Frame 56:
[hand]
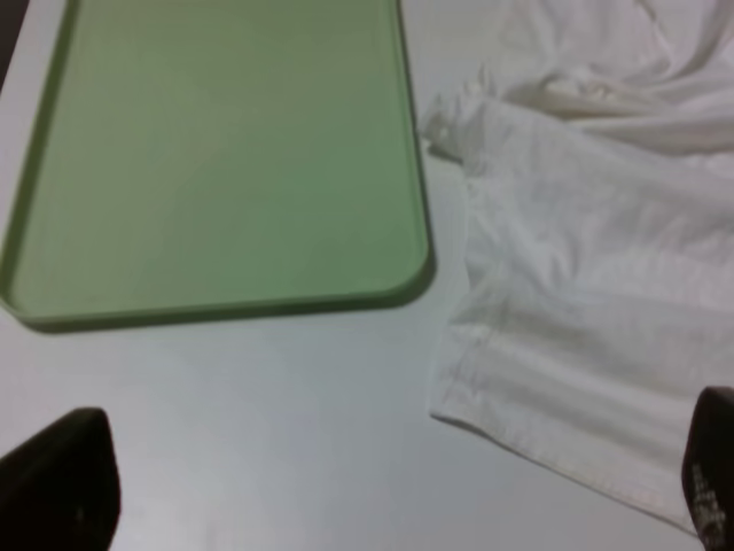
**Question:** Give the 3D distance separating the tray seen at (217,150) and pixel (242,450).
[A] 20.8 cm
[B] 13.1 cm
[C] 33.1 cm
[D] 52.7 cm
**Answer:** A

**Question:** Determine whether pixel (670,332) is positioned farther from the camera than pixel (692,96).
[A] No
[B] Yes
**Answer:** A

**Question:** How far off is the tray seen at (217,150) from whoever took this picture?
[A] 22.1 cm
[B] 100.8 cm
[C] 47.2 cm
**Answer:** C

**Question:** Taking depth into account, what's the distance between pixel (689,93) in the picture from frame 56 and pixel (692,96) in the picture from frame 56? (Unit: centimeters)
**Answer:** 0.3 cm

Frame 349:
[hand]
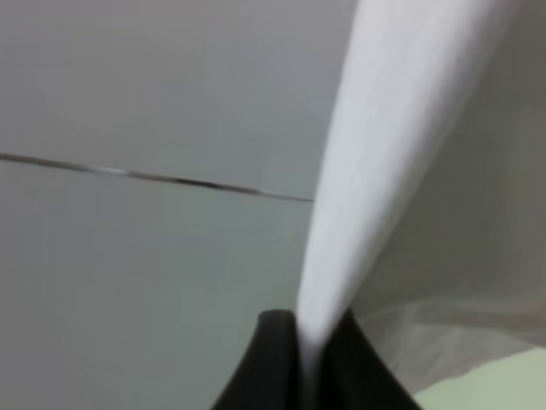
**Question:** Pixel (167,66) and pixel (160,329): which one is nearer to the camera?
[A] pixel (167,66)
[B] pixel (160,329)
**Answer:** A

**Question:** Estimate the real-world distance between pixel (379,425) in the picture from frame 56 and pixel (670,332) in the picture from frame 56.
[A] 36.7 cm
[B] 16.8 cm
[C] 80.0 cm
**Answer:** B

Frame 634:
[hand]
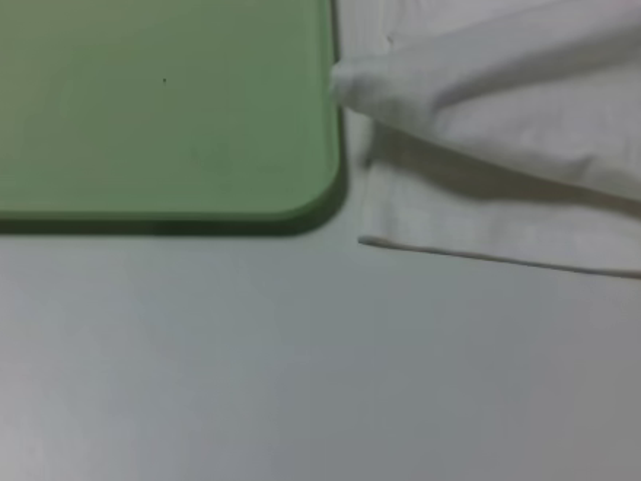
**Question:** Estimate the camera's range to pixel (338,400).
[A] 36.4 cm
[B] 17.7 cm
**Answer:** A

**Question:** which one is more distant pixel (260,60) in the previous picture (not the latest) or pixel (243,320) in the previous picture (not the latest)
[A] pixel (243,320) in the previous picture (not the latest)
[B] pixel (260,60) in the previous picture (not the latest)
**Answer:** A

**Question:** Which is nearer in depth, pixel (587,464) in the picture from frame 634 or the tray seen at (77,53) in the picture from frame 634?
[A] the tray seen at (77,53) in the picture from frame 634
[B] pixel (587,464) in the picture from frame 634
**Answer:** B

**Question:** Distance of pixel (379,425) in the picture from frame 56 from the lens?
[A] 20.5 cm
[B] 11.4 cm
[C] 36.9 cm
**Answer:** C

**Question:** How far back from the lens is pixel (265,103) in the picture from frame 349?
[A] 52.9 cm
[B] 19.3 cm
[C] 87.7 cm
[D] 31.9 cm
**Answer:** A

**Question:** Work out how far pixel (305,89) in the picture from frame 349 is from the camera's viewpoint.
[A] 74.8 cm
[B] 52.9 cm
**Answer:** B

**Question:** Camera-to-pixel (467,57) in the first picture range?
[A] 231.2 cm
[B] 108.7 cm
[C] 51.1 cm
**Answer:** C

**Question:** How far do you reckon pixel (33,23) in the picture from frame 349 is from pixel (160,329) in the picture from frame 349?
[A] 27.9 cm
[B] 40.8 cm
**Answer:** A

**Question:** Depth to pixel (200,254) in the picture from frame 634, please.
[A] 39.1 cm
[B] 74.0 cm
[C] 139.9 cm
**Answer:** A

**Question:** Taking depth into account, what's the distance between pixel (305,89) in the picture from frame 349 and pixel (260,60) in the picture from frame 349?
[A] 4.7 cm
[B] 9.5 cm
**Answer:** A

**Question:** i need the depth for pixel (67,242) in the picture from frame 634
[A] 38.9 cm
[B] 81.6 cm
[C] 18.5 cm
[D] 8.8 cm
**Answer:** A

